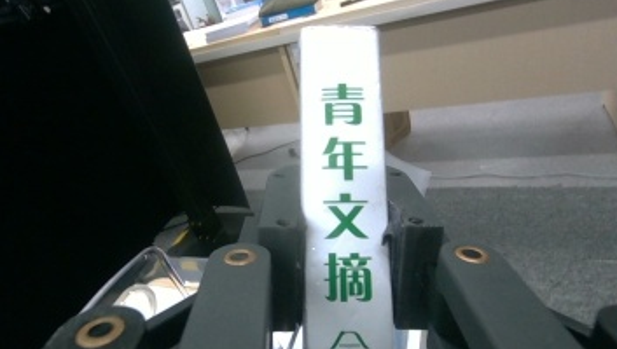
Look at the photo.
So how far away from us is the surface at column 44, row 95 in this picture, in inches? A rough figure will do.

44 inches

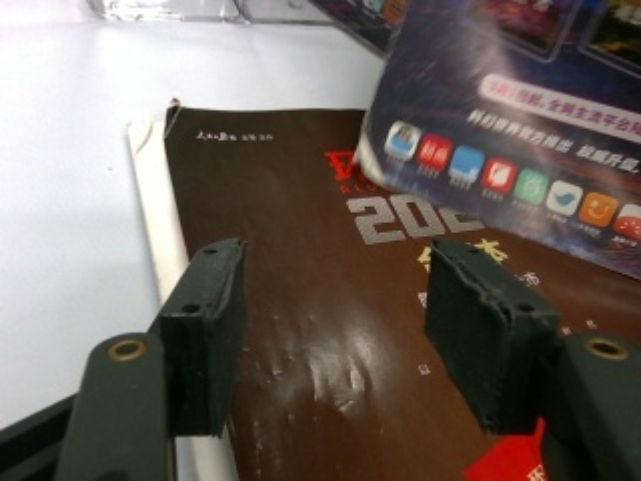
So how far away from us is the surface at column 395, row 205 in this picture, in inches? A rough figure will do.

7 inches

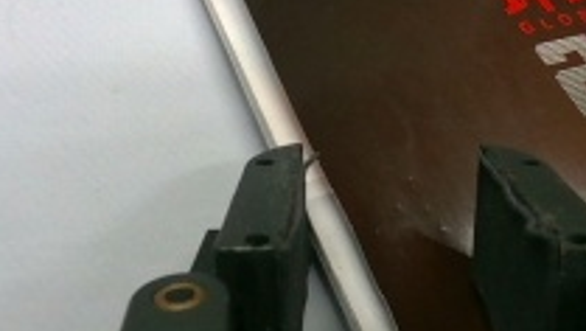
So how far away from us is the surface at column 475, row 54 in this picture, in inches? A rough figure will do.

5 inches

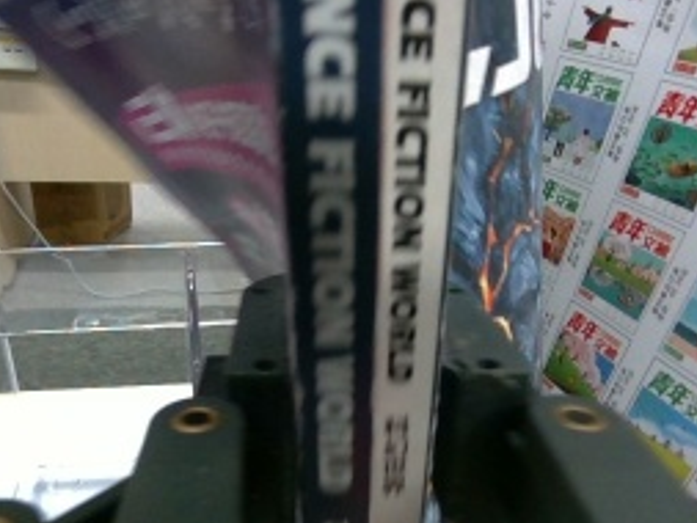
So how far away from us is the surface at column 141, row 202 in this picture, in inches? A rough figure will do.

85 inches

